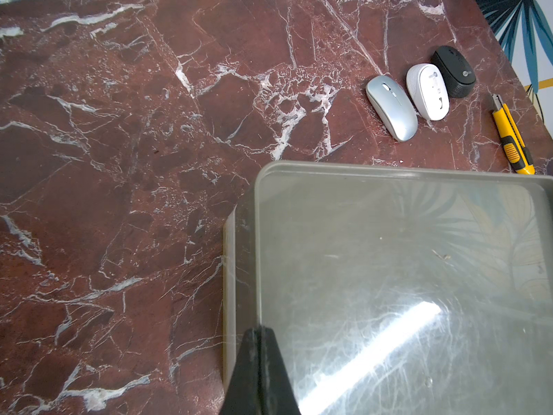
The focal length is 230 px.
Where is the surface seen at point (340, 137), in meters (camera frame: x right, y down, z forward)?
(0.101, -0.105, 0.382)

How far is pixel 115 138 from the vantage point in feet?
0.93

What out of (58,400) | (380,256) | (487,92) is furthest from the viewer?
(487,92)

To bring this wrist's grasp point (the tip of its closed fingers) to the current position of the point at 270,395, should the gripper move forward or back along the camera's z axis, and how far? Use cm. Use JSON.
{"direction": "back", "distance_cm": 3.2}

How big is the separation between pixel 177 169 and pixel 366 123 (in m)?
0.31

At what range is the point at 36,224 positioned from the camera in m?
0.24

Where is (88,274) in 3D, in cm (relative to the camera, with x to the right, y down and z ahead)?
(-21.9, 7.2, 25.4)

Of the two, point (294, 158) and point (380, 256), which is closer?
point (380, 256)

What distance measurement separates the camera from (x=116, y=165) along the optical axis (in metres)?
0.28

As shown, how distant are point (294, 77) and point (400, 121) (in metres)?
0.18

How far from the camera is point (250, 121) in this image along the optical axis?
1.115 feet

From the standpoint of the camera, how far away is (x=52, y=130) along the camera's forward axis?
0.26 m

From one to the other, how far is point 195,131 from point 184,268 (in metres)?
0.17

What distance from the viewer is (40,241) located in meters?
0.24

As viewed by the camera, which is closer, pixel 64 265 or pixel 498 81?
pixel 64 265

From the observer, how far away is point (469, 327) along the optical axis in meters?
0.15

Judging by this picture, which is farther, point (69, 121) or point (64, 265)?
point (69, 121)

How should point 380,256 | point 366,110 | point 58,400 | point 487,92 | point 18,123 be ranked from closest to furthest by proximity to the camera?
point 380,256 < point 58,400 < point 18,123 < point 366,110 < point 487,92

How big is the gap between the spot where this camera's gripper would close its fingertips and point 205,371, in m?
0.24

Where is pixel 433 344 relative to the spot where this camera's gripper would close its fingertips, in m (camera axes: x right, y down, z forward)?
(0.099, 0.025, 0.050)

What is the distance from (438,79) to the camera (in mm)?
420

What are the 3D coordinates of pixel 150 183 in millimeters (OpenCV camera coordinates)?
(-163, -29, 287)

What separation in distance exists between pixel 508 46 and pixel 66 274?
3.034 ft

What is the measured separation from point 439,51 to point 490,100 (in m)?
0.15

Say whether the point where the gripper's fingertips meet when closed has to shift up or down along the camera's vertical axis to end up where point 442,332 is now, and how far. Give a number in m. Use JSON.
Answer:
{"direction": "down", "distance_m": 0.020}

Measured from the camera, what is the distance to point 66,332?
24.0 cm

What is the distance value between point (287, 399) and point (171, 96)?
1.140 feet
